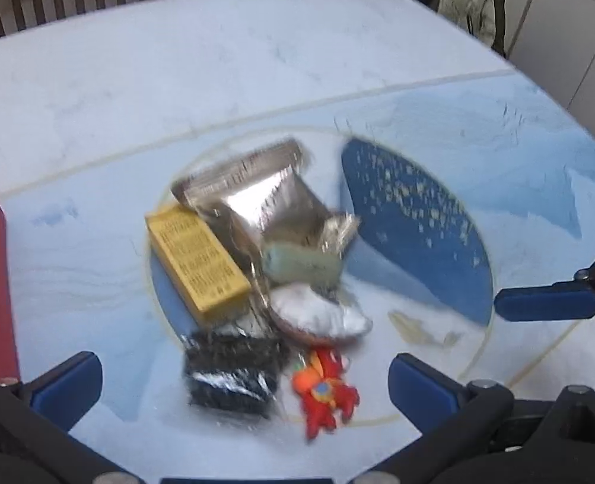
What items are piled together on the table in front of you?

Yellow box, shiny foil packet, pale green item, shell-like object, black packet, red toy figure

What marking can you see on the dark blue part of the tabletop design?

Pale yellowish speckles

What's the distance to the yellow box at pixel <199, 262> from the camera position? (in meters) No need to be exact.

0.23m.

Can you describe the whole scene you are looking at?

A small cluster of objects sits on a white and light blue table with a round design. The group includes a yellow box, a shiny foil packet, a pale green item, a white shell-like object, a black item in clear wrapping and a small red figure. Dark gripper parts with blue pads show along the lower and right edges.

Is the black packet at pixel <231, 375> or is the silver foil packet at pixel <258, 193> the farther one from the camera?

The silver foil packet.

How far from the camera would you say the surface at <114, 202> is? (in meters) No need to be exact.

0.29m.

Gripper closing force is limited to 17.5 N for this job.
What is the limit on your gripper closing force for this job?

17.5 N

